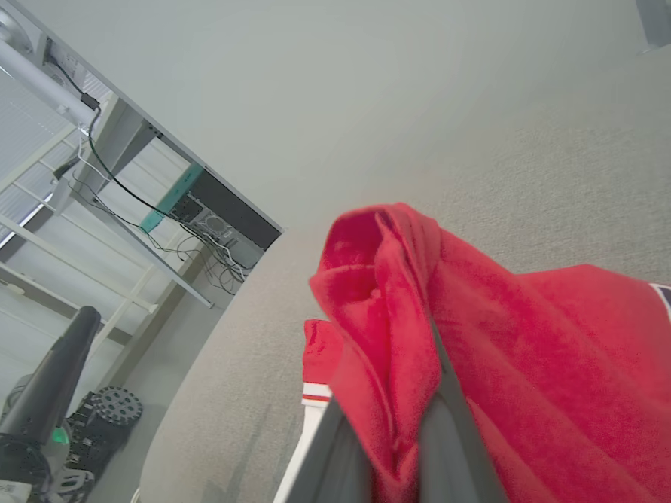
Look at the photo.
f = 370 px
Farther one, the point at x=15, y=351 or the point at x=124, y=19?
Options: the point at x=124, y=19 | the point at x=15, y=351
the point at x=15, y=351
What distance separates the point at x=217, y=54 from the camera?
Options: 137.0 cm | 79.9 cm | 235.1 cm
79.9 cm
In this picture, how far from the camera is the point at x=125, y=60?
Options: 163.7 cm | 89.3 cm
89.3 cm
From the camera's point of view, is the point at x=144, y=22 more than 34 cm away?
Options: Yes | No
Yes
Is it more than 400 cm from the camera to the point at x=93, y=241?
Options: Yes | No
No
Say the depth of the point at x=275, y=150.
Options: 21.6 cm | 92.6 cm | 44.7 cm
92.6 cm
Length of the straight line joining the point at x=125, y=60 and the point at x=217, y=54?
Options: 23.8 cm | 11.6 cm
23.8 cm
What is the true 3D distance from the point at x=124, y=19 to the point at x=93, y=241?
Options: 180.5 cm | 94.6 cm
180.5 cm
